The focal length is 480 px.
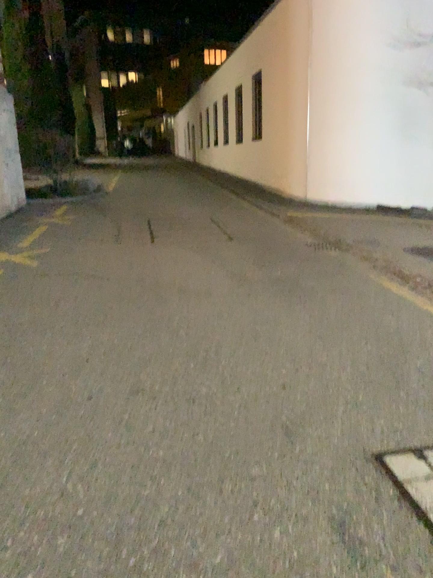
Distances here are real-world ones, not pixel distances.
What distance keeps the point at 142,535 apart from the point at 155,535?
0.05m

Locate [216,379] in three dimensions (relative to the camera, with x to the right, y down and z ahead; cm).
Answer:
(1, 57, 286)

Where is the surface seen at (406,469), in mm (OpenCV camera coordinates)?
(805, 790, 2037)

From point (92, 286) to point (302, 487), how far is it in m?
3.27

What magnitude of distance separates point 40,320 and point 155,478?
219 centimetres

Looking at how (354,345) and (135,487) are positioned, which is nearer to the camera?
(135,487)

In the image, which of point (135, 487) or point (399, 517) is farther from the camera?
point (135, 487)

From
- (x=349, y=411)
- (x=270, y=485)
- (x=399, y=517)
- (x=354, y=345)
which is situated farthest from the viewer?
(x=354, y=345)

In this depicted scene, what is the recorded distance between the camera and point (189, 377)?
2.89 metres

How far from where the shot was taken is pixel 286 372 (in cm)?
294

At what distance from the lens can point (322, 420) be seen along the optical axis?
2439 millimetres

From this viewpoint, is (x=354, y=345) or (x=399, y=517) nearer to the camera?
(x=399, y=517)

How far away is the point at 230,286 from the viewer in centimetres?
472

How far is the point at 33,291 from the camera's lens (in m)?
4.60

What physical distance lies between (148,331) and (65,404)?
107 centimetres

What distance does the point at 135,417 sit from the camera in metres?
2.47

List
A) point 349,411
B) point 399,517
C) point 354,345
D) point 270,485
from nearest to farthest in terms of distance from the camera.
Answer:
point 399,517
point 270,485
point 349,411
point 354,345

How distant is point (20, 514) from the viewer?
1.85 m

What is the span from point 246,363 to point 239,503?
1.23 m

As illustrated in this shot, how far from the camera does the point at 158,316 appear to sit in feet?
12.8

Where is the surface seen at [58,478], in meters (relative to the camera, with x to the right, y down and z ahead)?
(-0.66, 0.83, 2.04)

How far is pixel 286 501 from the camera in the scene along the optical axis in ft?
6.21

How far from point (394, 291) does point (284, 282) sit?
1045mm
